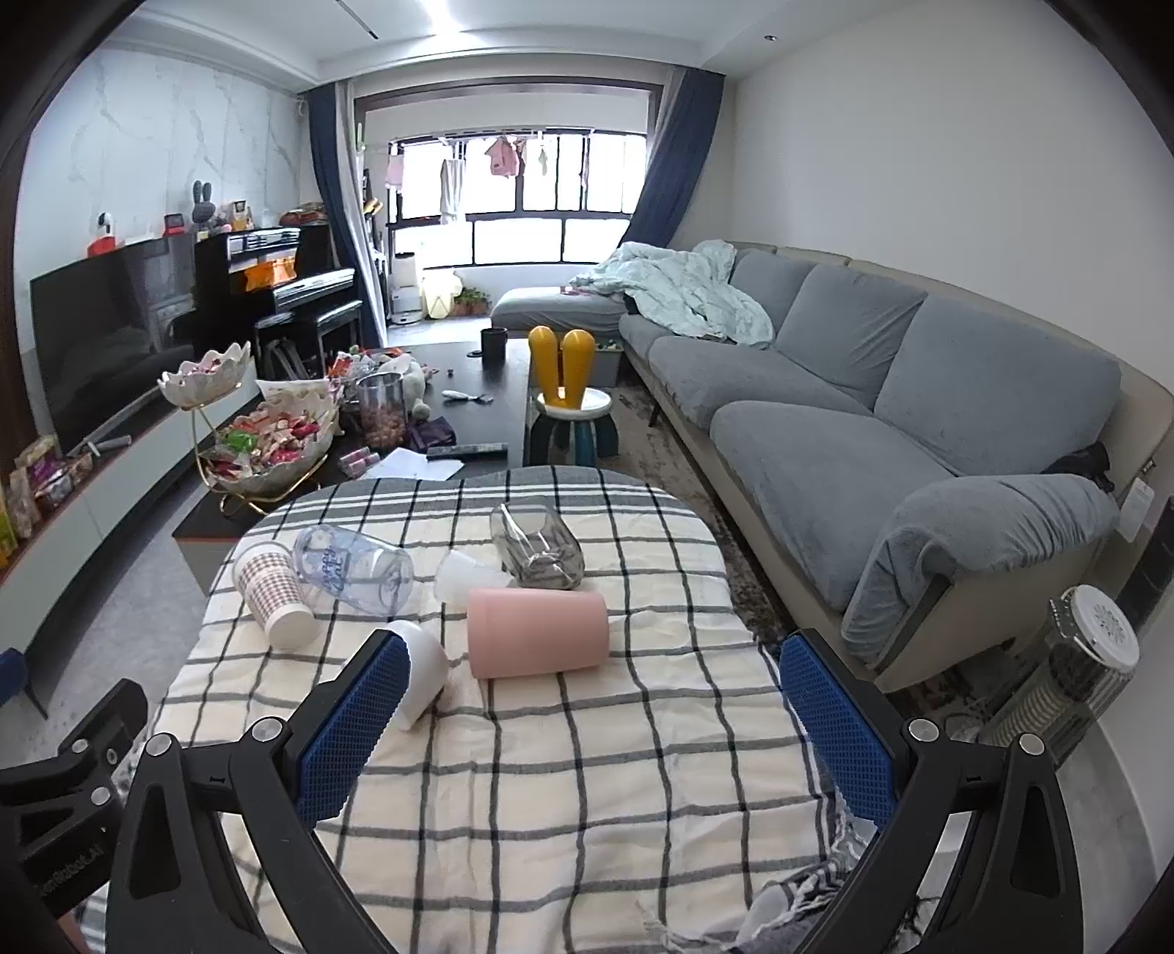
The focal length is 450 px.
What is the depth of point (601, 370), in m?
2.338
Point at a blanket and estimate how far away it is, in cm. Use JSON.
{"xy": [687, 293], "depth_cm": 205.2}
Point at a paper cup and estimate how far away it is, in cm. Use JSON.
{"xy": [263, 571], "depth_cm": 33.2}
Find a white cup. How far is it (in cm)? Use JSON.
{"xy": [458, 574], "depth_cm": 38.3}
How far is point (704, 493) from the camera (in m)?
1.513
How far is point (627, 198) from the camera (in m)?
3.825
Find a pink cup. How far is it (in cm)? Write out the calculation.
Location: (519, 630)
Opposite edges: (468, 634), (608, 625)
Apparent size = sqrt((608 - 468)^2 + (634 - 625)^2) = 140 px
Physical size ≈ 10.4 cm
Distance from the camera = focal length * physical size / apparent size = 450 * 10.4 / 140 = 33.4 cm
